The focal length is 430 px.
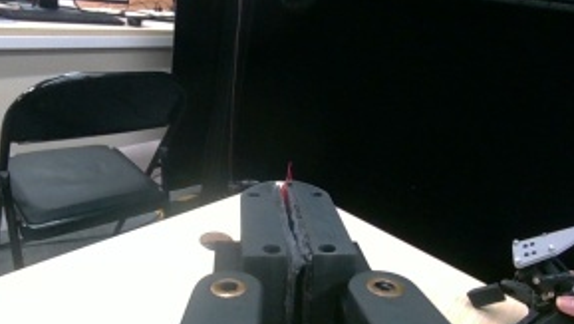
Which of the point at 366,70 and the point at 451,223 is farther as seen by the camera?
the point at 366,70

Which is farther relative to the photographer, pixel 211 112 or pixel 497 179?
pixel 211 112

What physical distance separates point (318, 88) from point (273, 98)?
0.658ft

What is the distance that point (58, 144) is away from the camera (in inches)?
60.11

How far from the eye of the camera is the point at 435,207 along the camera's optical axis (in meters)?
1.333

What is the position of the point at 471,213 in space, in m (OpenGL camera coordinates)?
(0.517, -0.149, -1.273)

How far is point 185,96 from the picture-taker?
3.785 feet

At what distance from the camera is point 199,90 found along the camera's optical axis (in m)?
1.672

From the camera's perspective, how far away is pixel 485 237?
4.142 feet

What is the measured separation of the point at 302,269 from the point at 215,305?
0.022 meters

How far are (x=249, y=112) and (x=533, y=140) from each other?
0.958 metres

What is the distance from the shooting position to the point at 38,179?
1.082m

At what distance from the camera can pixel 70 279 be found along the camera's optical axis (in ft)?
1.525

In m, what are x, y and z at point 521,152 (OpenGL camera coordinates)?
(0.596, 0.023, -1.176)

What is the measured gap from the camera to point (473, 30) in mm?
1204

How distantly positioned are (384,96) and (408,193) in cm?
30.9

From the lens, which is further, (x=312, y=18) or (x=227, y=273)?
(x=312, y=18)

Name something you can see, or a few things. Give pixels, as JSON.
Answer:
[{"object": "sachet", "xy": [287, 175]}]
